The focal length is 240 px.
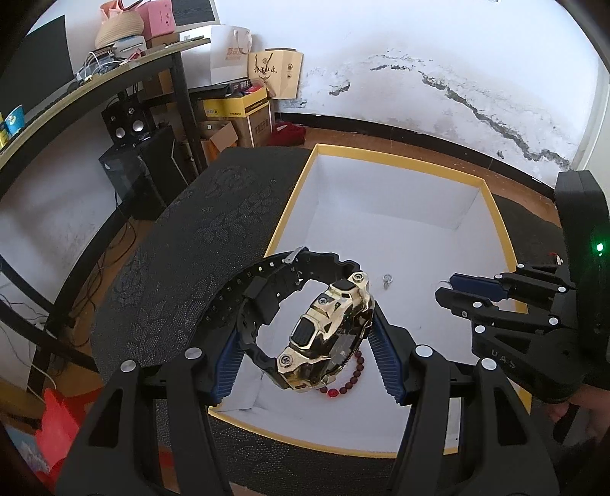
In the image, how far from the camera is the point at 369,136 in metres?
1.449

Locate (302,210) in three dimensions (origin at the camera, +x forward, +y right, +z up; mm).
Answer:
(266, -4, 42)

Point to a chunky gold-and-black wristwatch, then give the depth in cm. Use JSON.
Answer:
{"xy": [328, 336], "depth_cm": 7.6}

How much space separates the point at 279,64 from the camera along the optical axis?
108.3cm

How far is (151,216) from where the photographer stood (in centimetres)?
96.9

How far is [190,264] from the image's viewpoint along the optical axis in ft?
0.995

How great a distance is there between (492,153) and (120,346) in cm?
202.3

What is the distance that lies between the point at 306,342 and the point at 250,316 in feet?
0.109

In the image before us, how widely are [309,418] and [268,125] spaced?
1.486m

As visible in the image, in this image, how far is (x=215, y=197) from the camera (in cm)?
38.9

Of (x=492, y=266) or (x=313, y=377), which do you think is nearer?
(x=313, y=377)

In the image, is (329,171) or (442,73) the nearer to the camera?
(329,171)

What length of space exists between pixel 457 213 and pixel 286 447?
37.4 centimetres

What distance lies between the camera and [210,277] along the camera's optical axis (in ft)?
0.951

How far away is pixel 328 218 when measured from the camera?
1.131 ft

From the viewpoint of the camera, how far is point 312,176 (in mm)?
281

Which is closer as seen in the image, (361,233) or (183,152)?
(361,233)

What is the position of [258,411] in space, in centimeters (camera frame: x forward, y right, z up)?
(17.5, -4.4, -15.2)
